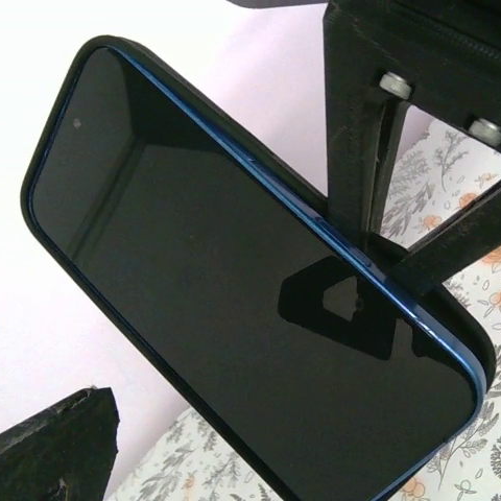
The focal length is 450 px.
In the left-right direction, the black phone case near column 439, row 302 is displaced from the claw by 1.1 in to the right.
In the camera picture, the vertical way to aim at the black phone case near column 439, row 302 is up.
